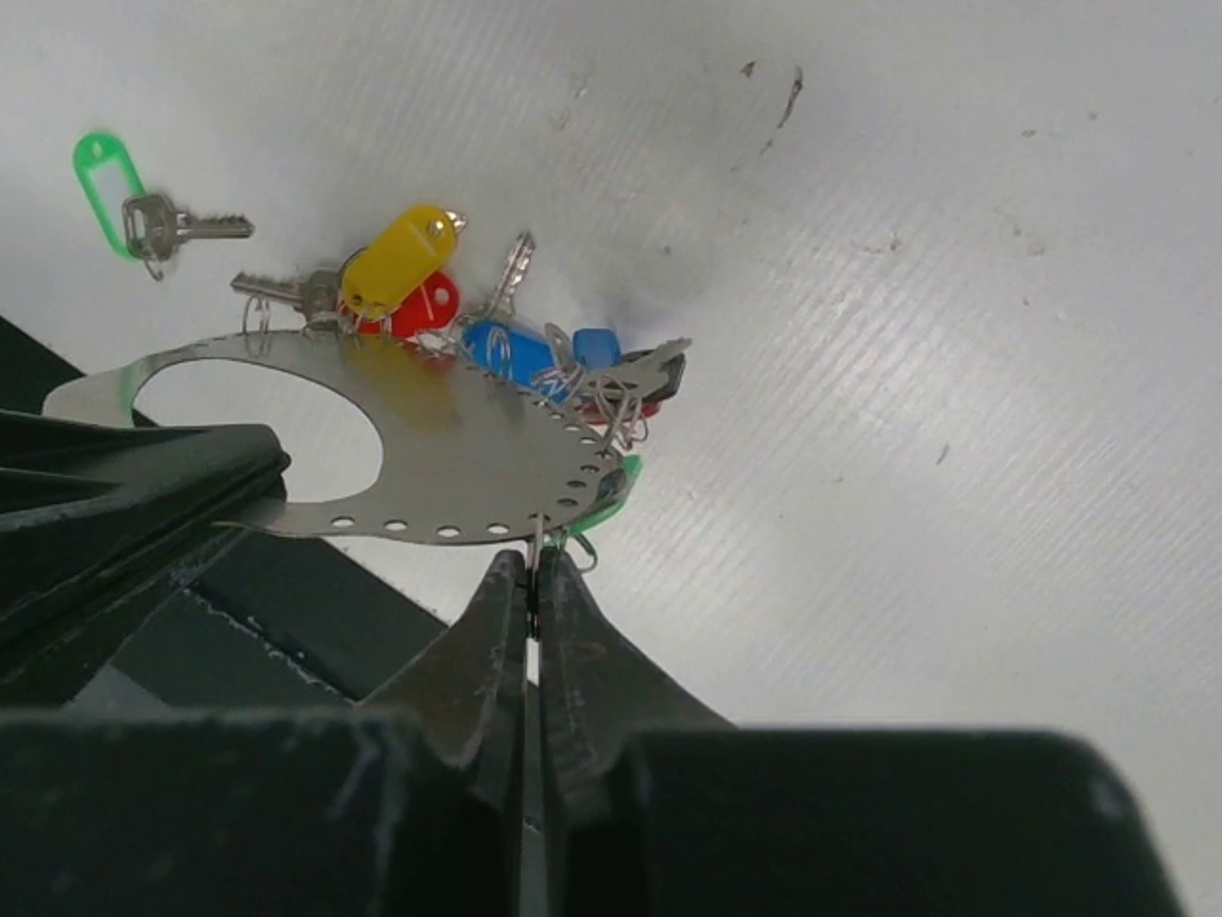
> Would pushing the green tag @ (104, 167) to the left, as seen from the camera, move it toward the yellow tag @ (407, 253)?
no
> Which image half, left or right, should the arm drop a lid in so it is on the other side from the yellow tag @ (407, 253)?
right
